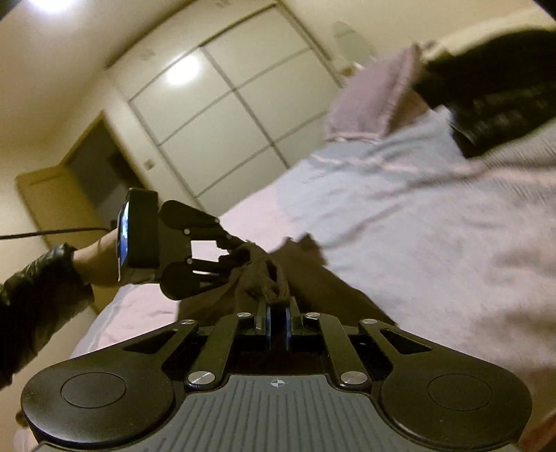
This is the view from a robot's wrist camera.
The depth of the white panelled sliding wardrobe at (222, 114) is 2.04 meters.
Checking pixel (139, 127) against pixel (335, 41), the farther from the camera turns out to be pixel (139, 127).
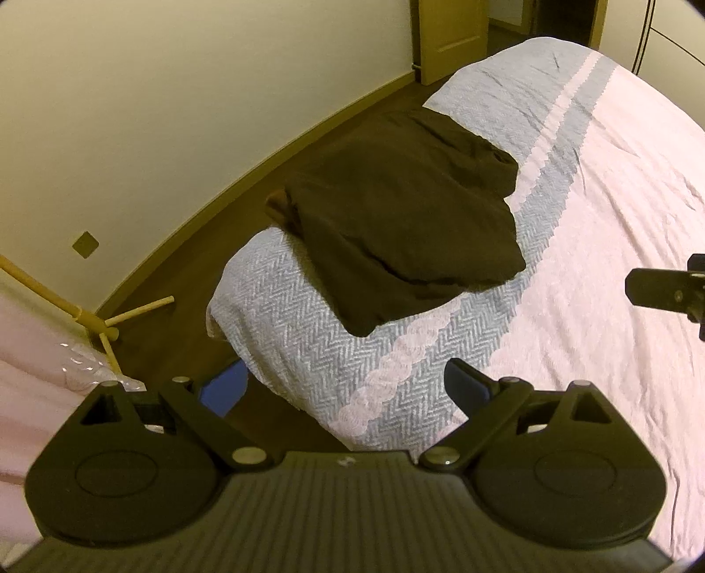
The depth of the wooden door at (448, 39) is 1.47 meters.
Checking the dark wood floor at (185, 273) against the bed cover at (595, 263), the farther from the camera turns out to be the dark wood floor.
